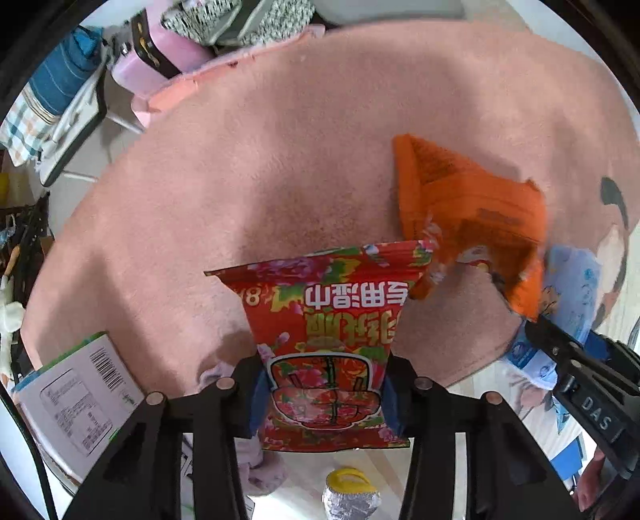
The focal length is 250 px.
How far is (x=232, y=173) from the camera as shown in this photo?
0.101 m

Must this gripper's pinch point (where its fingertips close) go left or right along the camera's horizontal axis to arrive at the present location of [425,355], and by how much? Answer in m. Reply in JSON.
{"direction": "right", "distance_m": 0.056}

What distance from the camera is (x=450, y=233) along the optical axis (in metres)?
0.081

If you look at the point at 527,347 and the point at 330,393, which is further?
the point at 527,347

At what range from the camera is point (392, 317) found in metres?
0.078

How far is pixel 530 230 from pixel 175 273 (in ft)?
0.523

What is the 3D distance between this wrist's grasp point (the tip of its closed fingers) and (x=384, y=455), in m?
0.110

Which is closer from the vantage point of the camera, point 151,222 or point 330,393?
point 330,393

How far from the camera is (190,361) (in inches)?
4.80

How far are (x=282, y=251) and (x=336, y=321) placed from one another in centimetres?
4.4

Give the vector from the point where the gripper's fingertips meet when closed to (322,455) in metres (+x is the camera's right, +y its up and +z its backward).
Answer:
(0.000, -0.095, -0.007)

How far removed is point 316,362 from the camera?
8.3cm

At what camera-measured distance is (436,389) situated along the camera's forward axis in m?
0.069

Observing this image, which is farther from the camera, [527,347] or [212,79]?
[527,347]

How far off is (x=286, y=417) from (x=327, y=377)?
3.0 cm

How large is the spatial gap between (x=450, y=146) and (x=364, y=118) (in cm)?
4.4

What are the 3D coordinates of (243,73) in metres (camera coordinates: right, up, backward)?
(-0.040, 0.100, -0.089)

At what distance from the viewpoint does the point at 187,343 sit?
0.119 m

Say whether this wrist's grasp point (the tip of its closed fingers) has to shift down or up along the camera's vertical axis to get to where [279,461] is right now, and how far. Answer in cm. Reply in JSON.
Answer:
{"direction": "down", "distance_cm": 10.6}

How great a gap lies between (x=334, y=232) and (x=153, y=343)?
12.6cm

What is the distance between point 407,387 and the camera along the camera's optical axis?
0.239 ft

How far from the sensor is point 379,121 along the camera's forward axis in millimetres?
95

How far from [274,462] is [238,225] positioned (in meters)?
0.165

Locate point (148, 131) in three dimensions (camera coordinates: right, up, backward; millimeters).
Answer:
(-97, 78, -95)

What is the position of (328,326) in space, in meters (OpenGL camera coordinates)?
(0.002, -0.018, -0.080)
